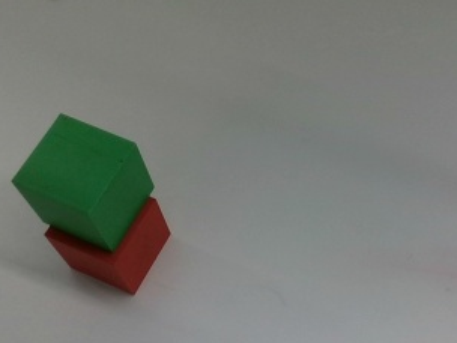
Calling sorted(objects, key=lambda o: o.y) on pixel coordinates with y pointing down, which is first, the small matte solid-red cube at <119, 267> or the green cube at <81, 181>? the green cube
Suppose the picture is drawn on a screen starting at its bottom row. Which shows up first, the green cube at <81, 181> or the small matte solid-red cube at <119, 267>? the small matte solid-red cube
